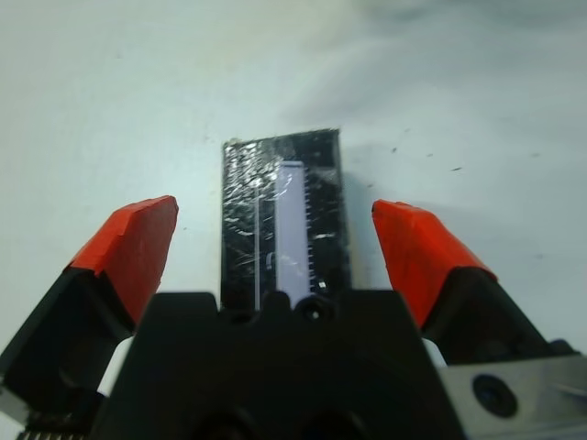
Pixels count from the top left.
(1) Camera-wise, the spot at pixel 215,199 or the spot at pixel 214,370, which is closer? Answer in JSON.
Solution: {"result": "spot at pixel 214,370"}
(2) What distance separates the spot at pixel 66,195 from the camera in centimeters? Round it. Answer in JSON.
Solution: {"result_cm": 23}
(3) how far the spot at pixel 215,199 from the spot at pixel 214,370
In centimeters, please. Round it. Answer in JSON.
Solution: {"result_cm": 16}
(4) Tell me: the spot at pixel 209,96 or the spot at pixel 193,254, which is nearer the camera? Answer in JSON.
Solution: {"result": "spot at pixel 193,254"}
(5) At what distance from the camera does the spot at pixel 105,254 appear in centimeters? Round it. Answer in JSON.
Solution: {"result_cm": 8}
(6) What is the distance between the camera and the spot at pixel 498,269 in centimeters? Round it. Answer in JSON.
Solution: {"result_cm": 14}
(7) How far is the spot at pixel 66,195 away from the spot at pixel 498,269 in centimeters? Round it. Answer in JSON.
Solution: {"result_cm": 31}
